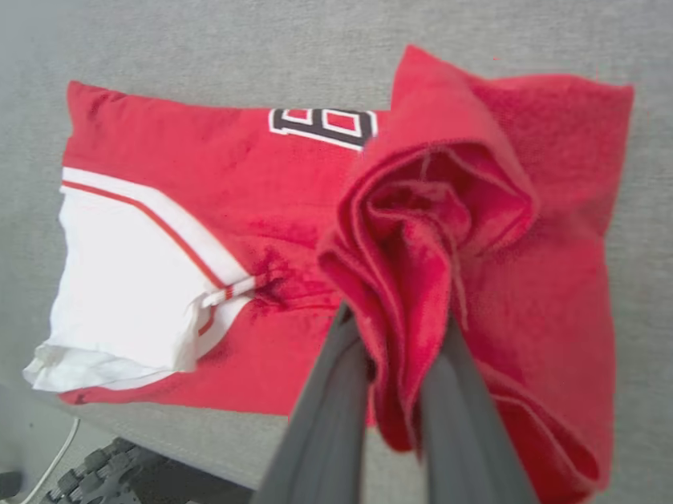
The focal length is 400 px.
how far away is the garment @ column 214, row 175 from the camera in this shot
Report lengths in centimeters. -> 22.6 cm
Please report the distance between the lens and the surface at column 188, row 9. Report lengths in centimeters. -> 28.1 cm
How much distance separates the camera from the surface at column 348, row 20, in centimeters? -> 21.9 cm
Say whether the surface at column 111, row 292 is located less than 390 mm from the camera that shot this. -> yes
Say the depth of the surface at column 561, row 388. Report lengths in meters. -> 0.137 m
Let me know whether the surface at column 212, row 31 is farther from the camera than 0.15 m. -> yes
